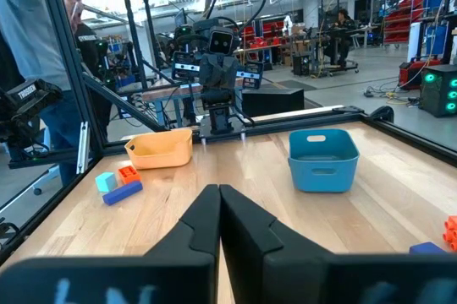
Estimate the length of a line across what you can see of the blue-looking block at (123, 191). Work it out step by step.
Actual size ≈ 7.6 cm
Edges: (104, 201), (140, 183)
Size in pixels = √((140 - 104)² + (201 - 183)²) = 40 px
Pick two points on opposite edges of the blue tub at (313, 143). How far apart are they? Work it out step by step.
Actual size ≈ 9.5 cm
Edges: (289, 160), (356, 160)
Size in pixels = 356 - 289 = 67 px
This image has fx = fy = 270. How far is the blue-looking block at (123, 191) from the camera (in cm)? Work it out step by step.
Distance = focal length × actual size / size in pixels = 270 × 7.6 / 40 = 51.3 cm
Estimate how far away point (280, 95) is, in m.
2.56
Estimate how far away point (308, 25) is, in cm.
495.6
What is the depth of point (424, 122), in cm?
282.5
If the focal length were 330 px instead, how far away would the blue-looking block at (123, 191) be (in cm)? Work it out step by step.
Distance = focal length × actual size / size in pixels = 330 × 7.6 / 40 = 62.7 cm
